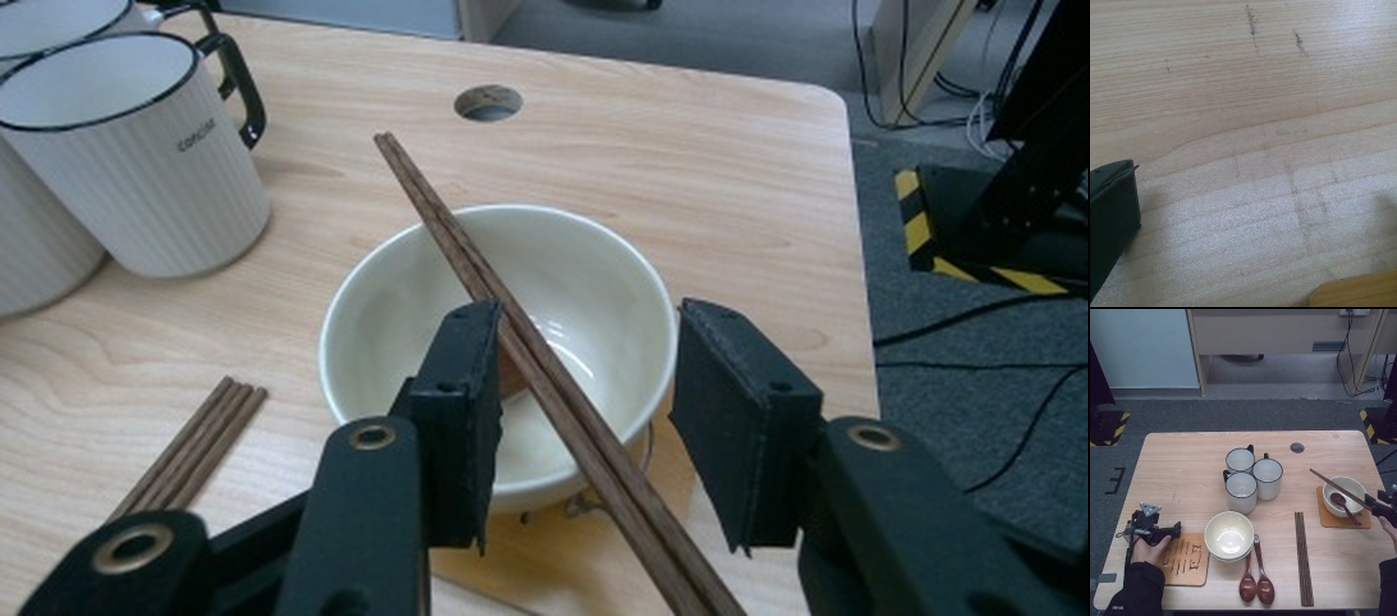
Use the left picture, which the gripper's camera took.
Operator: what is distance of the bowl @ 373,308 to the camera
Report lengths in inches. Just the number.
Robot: 8.4
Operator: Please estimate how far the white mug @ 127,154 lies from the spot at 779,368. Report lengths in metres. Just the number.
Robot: 0.278
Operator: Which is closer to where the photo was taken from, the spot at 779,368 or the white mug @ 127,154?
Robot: spot at 779,368
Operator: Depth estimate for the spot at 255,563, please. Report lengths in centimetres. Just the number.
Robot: 6.2
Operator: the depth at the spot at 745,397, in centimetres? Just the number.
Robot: 7.5
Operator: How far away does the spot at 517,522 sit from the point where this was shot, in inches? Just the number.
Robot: 8.3
